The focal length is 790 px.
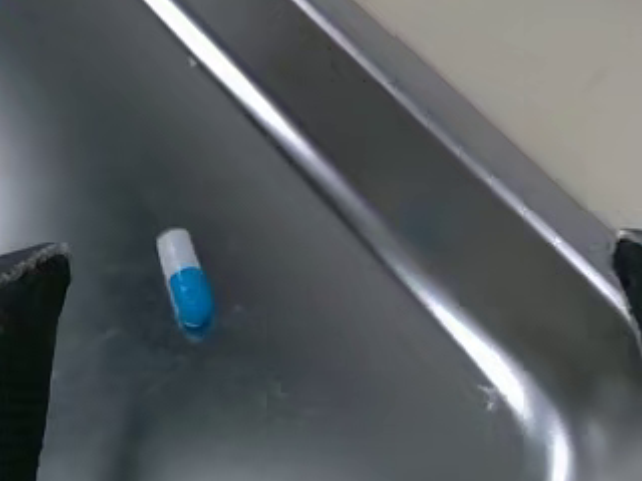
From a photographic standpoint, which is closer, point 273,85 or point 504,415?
point 504,415

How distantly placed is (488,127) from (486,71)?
40mm

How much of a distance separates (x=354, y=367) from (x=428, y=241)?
31mm

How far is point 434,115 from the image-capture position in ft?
0.539

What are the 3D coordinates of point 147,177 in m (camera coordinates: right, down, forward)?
(-0.039, -0.014, 0.175)

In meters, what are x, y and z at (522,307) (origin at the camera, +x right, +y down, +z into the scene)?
(0.038, 0.013, 0.152)

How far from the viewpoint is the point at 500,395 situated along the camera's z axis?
151mm

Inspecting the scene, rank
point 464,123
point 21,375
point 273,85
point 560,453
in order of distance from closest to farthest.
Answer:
point 21,375 < point 560,453 < point 464,123 < point 273,85

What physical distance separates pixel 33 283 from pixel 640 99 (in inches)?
6.42

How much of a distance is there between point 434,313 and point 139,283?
6.0 centimetres

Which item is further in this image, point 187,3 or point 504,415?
point 187,3

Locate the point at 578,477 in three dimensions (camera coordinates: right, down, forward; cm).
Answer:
(4.4, 4.1, 13.8)

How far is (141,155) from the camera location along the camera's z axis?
178 mm

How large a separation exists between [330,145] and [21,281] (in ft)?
0.348

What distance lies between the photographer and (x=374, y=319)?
0.159 meters

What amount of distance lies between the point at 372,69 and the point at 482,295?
0.054 meters

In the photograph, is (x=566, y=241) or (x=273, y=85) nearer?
(x=566, y=241)

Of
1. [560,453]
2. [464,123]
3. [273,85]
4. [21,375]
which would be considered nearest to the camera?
[21,375]

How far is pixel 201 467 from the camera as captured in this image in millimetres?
140

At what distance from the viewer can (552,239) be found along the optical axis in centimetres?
14.9

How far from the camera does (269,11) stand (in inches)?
7.35

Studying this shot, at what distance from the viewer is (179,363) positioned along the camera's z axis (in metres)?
0.151

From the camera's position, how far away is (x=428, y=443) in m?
0.146
